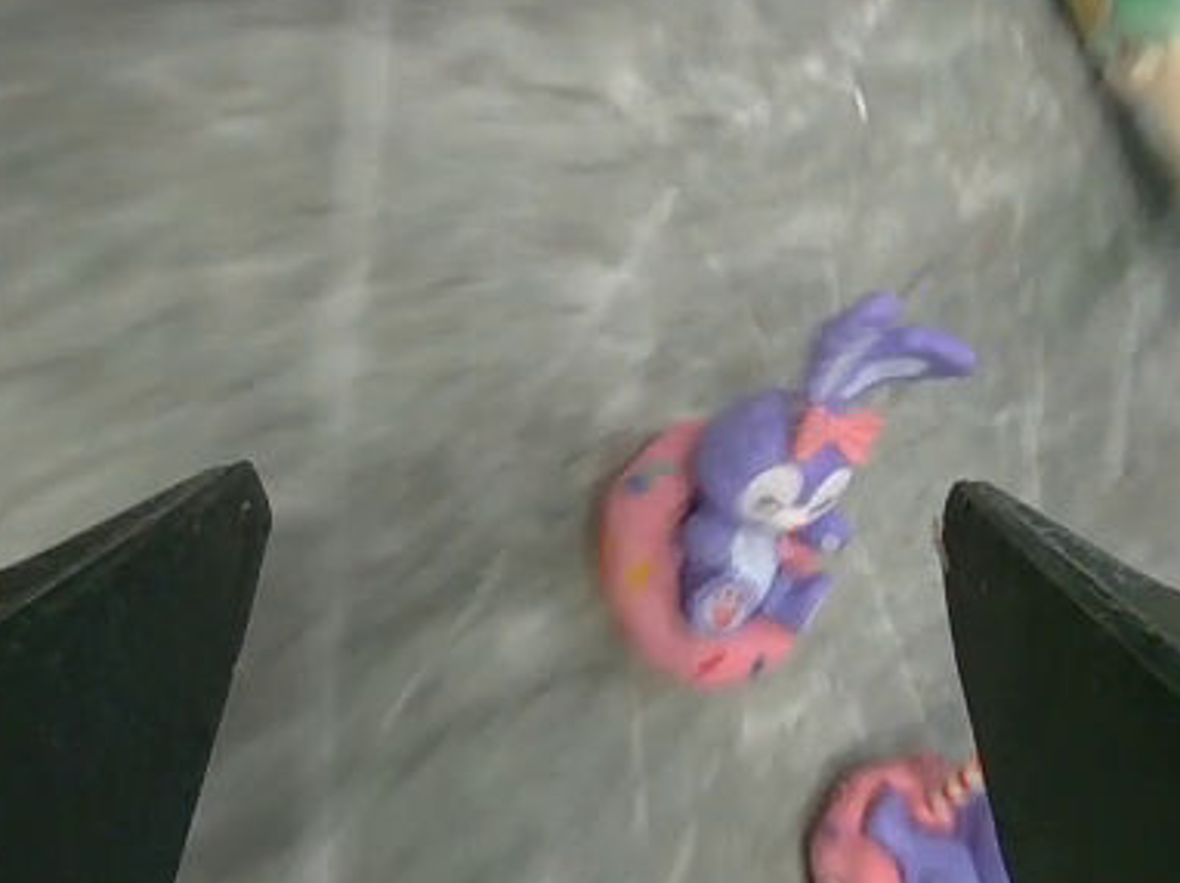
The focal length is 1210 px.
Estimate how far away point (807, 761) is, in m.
0.306
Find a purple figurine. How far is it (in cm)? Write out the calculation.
Pixel: (721, 529)
Edge pixels: (645, 653), (885, 293)
Span in the image = sqrt((885 - 645)**2 + (653 - 293)**2) = 433 px
True span ~ 9.4 cm
Distance = focal length * true span / span in the image = 1210 * 9.4 / 433 = 26.3 cm
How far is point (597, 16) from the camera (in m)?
0.306
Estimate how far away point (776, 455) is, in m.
0.252
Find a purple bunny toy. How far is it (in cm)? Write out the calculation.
Pixel: (783, 452)
Edge pixels: (689, 627), (901, 304)
Span in the image = sqrt((901 - 689)**2 + (627 - 304)**2) = 386 px
True span ~ 8.2 cm
Distance = focal length * true span / span in the image = 1210 * 8.2 / 386 = 25.7 cm
